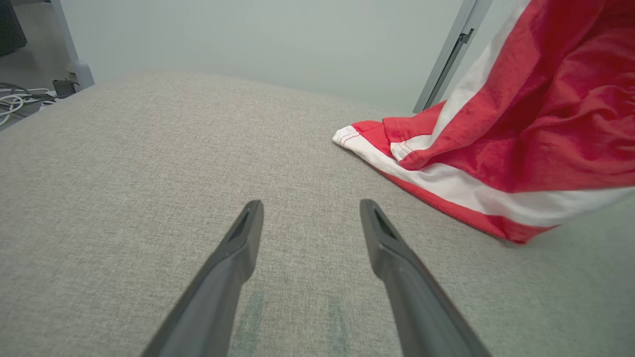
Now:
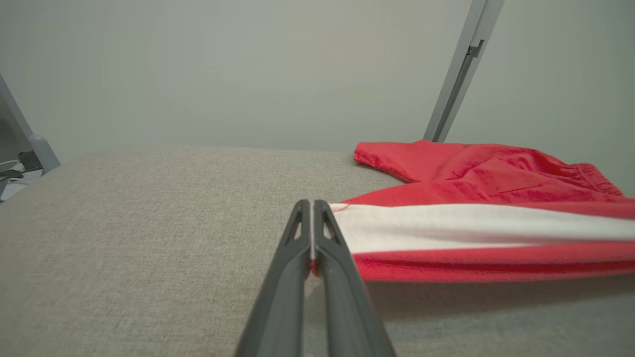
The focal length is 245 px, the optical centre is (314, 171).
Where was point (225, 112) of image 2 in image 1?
[250, 61]
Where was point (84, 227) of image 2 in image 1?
[164, 99]
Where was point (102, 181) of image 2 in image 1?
[169, 80]
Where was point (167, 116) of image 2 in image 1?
[201, 57]
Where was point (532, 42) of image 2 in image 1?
hidden
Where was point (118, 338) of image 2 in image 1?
[199, 142]
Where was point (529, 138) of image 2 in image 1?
hidden
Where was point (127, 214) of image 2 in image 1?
[192, 98]
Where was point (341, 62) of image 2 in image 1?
[352, 31]
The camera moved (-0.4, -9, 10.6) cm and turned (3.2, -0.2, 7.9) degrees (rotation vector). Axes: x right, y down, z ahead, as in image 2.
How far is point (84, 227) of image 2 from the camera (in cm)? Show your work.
Same point in image 1: (164, 99)
Lens distortion: too large to triangulate
Depth by eye ~ 19.0 cm
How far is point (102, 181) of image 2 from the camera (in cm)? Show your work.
Same point in image 1: (169, 80)
Lens distortion: small
Corrected for the turn = (169, 80) rotated by (-3.2, 0.2, -7.9) degrees = (163, 116)
Parallax in y = 116 - 181 = -65 px
Pixels from centre = 116 - 171 = -55 px
Depth = (focal length * move down - pixels from centre * move ahead) / parallax = (245 * (-9) - (-55) * 10.6) / (-65) = (-2205 - (-583)) / (-65) = -1622 / (-65) = 25.0 cm
